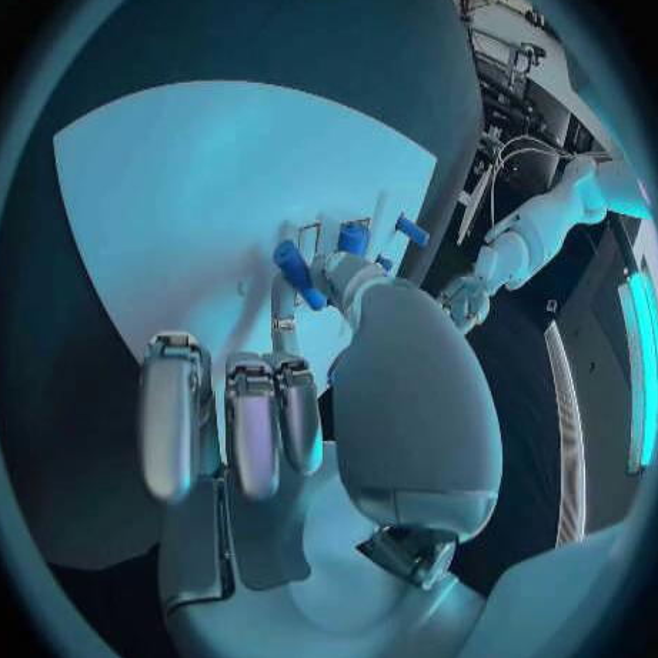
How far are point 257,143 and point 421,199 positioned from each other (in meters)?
0.288

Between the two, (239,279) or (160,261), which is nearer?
(160,261)

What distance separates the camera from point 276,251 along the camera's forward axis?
0.114 metres

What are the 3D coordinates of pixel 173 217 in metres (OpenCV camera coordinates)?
(-0.071, -0.041, 0.065)

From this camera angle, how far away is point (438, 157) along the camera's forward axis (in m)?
0.247

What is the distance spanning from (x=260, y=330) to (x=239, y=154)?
0.352 ft

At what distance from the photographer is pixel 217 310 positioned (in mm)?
112

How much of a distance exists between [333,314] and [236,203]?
0.168 metres

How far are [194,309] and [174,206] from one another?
0.165ft

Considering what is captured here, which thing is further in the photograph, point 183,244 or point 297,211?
point 297,211

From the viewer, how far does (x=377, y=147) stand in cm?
13.9

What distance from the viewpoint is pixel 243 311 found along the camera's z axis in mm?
130

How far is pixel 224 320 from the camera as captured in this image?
0.394 feet

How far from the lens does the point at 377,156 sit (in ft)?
0.475

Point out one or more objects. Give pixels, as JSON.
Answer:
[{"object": "cylinder", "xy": [299, 273]}]

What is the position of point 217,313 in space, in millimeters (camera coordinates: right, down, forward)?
(-72, -8, 113)

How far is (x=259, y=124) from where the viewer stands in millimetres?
71

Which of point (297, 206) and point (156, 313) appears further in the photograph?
point (297, 206)
